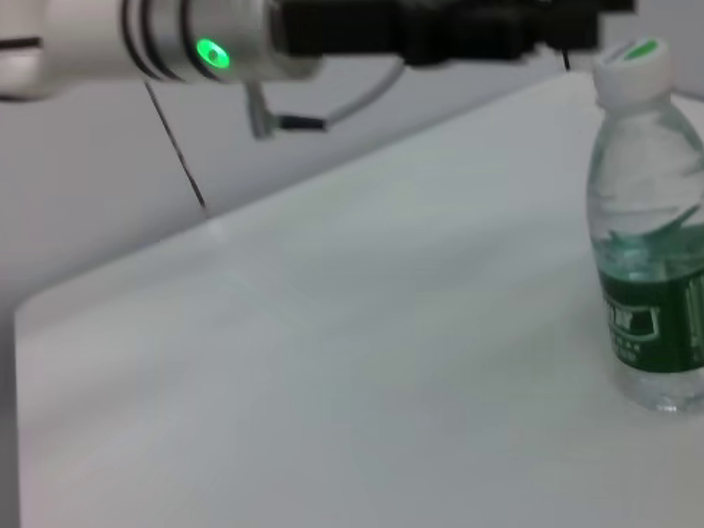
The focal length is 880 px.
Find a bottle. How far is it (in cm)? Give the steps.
Position in the image: (662, 241)
Opposite edges: (622, 45), (693, 411)
Apparent size = √((693 - 622)² + (411 - 45)²) = 373 px
Real size ≈ 18.1 cm
Depth = focal length · real size / apparent size = 880 · 18.1 / 373 = 42.7 cm
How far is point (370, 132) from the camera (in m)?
0.891
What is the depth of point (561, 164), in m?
0.731
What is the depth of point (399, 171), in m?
0.819
